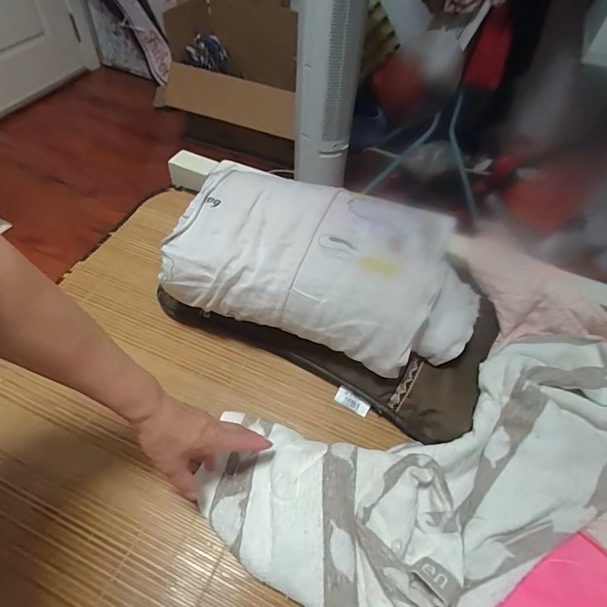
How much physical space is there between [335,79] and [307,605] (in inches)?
48.12

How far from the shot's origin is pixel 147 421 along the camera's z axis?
396 millimetres

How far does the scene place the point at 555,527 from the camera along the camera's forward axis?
45.7cm

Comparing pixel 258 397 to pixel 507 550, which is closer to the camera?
pixel 507 550

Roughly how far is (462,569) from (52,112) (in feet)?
6.813

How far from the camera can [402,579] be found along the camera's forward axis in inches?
16.70

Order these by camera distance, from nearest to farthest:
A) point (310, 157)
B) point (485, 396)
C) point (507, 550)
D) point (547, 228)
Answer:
point (507, 550)
point (485, 396)
point (310, 157)
point (547, 228)

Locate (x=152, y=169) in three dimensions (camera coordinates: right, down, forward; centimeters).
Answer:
(-56.8, -50.2, 152.6)

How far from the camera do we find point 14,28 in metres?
1.593

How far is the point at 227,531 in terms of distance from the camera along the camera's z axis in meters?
0.467

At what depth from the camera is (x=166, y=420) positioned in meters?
0.405

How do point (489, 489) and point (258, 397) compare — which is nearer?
point (489, 489)

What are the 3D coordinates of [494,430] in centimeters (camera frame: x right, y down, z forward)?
(25.5, 17.0, 54.2)

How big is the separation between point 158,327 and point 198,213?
20.3cm

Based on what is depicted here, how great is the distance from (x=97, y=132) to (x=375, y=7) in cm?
116.9

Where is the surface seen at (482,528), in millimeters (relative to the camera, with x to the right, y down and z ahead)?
(205, 258, 465)

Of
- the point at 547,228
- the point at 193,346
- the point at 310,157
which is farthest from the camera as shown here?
the point at 547,228

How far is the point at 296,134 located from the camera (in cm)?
128.3

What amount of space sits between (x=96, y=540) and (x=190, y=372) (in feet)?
0.762

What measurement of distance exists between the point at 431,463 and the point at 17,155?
66.73 inches

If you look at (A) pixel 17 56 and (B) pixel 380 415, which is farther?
(A) pixel 17 56

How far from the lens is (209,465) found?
511 millimetres

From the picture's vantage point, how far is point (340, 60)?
3.792ft
